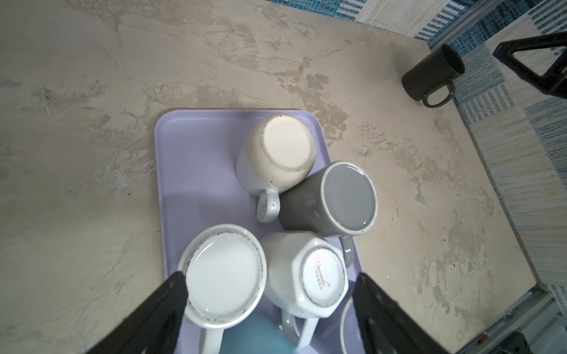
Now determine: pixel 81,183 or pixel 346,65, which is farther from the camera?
Between pixel 81,183 and pixel 346,65, the object deeper in the scene is pixel 346,65.

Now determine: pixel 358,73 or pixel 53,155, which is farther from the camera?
Between pixel 358,73 and pixel 53,155, the object deeper in the scene is pixel 358,73.

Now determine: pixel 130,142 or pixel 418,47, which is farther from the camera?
Between pixel 130,142 and pixel 418,47, the object deeper in the scene is pixel 418,47.

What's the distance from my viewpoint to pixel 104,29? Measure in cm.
The z-distance from the camera to pixel 104,29 is 29.0 cm.

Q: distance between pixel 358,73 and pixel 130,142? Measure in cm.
Taking depth into account, pixel 358,73 and pixel 130,142 are 48.4 cm apart.

